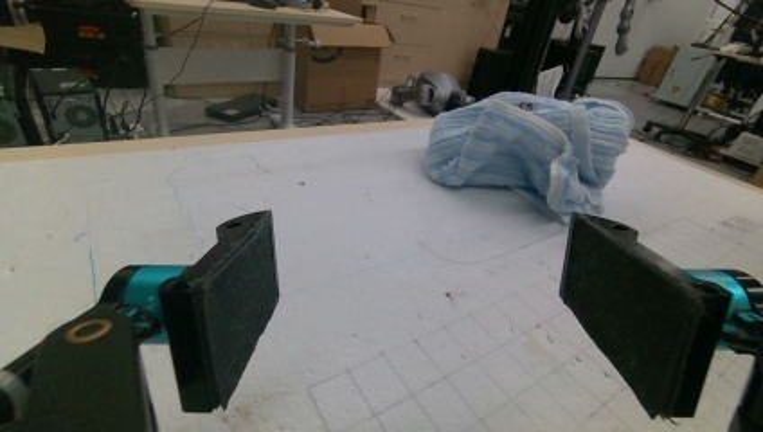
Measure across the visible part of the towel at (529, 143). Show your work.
True size: about 16.0 cm
Edges: (437, 119), (614, 165)
Size in the image = sqrt((614 - 437)^2 + (165 - 119)^2) = 183 px
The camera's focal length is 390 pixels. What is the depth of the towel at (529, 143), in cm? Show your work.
Distance from the camera = focal length * true size / size in the image = 390 * 16.0 / 183 = 34.1 cm
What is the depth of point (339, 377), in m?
0.175
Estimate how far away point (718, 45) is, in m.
3.343
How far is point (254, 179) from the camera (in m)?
0.316
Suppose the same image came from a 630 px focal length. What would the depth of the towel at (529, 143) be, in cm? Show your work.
Distance from the camera = focal length * true size / size in the image = 630 * 16.0 / 183 = 55.1 cm
